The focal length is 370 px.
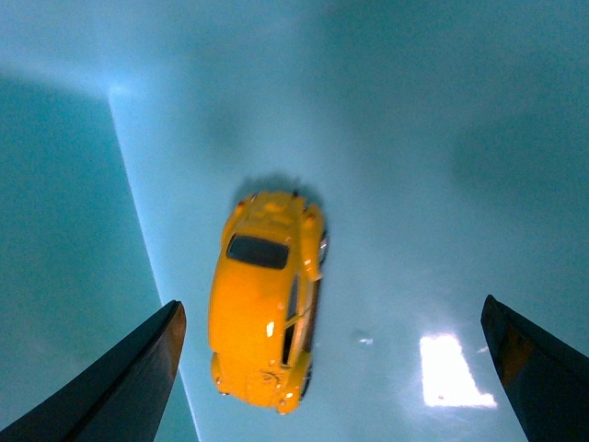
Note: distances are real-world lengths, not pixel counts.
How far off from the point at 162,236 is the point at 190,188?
32 mm

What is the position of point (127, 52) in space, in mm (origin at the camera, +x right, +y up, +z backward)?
(-77, 81, -169)

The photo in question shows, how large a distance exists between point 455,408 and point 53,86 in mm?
229

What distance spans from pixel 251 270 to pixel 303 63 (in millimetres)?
89

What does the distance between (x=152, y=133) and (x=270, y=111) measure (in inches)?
2.57

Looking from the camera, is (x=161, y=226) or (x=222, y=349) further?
(x=161, y=226)

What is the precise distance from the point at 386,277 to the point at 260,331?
6.1cm

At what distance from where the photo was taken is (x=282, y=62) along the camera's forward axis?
0.515ft

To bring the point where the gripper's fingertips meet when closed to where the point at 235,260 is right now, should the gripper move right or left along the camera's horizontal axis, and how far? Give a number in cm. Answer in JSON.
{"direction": "left", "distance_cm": 3.2}

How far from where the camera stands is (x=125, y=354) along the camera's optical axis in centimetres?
7.6

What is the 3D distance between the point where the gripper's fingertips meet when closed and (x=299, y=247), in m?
0.046

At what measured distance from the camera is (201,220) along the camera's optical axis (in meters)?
0.187

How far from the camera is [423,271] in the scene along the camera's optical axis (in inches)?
6.19

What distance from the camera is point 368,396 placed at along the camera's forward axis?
178mm

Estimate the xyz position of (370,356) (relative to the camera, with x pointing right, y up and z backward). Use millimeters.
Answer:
(36, -62, -173)

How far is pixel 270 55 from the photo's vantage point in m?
0.158

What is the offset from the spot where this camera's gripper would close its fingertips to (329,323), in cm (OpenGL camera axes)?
(0.8, -2.5, -7.4)

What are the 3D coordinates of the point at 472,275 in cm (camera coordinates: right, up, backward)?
(7.4, -2.0, -15.2)

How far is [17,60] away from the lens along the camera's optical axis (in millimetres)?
143

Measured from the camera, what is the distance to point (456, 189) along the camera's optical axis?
0.146 m

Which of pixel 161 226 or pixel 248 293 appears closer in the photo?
pixel 248 293

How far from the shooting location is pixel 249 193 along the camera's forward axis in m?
0.174

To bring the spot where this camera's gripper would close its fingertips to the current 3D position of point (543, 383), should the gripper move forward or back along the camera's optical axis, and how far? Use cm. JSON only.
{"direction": "back", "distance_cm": 2.3}
